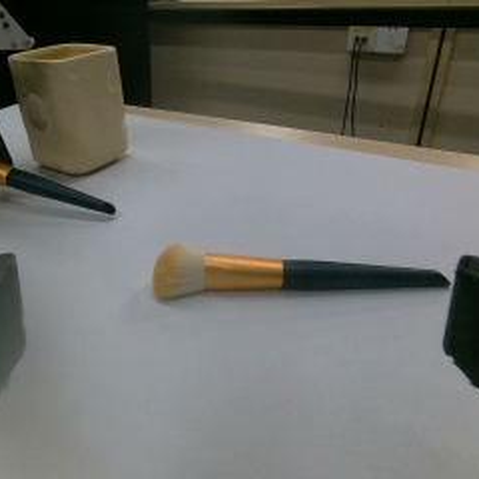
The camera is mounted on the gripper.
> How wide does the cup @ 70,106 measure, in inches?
roughly 3.7 in
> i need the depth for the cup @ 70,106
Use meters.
The depth is 0.383 m.
